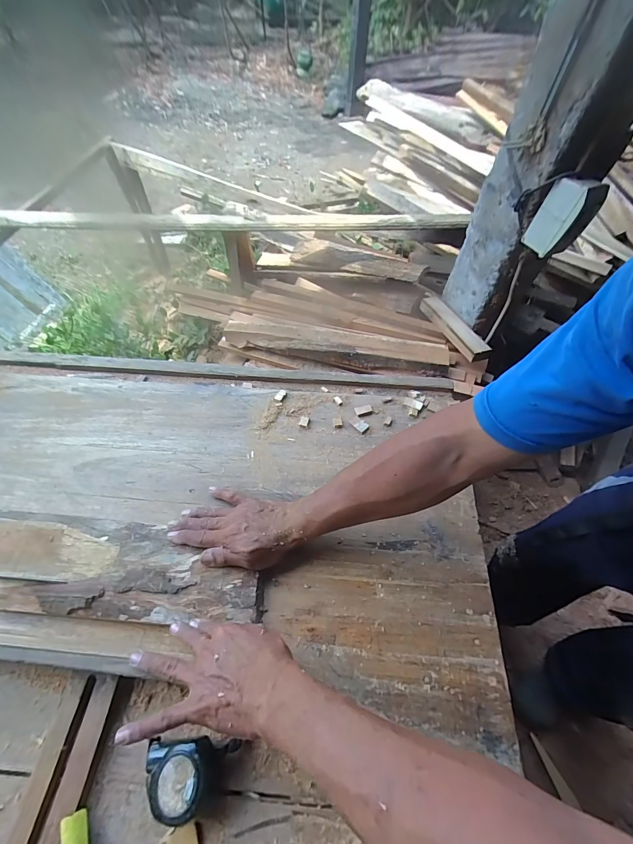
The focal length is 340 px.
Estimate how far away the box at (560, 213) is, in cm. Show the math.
Opposite edges: (589, 180), (539, 258)
Physical span ≈ 18.2 cm
Span in the image = √((589 - 539)² + (258 - 180)²) = 93 px
Distance = focal length · physical span / span in the image = 340 · 18.2 / 93 = 66.5 cm
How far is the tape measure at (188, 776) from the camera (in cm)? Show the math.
Opposite edges: (148, 745), (241, 745)
Physical span ≈ 9.2 cm
Span in the image = 241 - 148 = 93 px
Distance = focal length · physical span / span in the image = 340 · 9.2 / 93 = 33.6 cm
